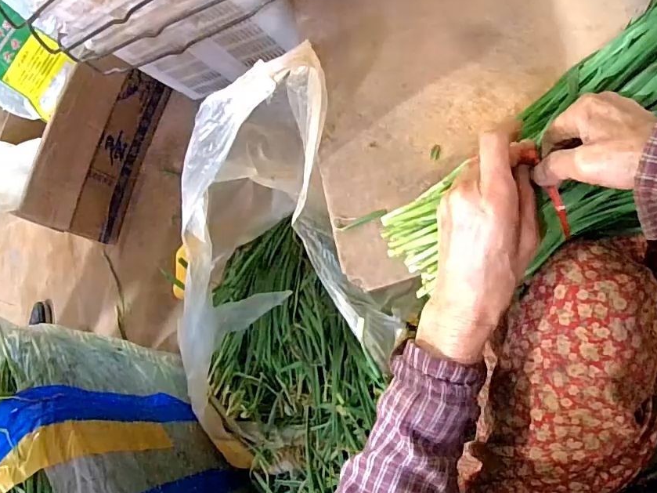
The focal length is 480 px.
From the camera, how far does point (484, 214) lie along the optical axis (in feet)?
0.932

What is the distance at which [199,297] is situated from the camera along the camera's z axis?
64.5cm

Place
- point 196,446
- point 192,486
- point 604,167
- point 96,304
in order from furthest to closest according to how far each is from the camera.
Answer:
point 96,304 → point 196,446 → point 192,486 → point 604,167

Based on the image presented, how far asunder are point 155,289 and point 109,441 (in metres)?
0.574

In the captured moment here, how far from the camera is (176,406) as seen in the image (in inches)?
29.42

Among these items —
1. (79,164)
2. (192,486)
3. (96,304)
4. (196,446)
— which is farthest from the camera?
(96,304)

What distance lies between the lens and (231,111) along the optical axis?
0.409 m

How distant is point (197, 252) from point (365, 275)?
239 millimetres

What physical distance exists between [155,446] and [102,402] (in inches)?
3.96

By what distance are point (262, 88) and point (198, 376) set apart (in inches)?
19.68

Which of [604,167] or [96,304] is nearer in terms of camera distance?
[604,167]

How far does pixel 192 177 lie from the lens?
0.480m

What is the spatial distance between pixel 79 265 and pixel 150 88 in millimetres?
526

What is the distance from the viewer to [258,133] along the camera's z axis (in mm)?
585

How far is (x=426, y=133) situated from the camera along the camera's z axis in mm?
451

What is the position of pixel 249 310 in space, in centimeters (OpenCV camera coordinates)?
(-12.5, 9.9, 74.4)

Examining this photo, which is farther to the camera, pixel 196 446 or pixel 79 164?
pixel 79 164

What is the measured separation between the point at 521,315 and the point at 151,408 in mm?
594

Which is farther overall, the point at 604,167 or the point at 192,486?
the point at 192,486

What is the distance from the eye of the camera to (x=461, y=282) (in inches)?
12.02

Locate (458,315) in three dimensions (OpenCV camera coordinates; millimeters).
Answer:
(84, 46, 307)

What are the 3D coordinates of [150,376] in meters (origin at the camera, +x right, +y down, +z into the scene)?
(-0.314, 0.220, 0.770)

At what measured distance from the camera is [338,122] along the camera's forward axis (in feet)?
1.624
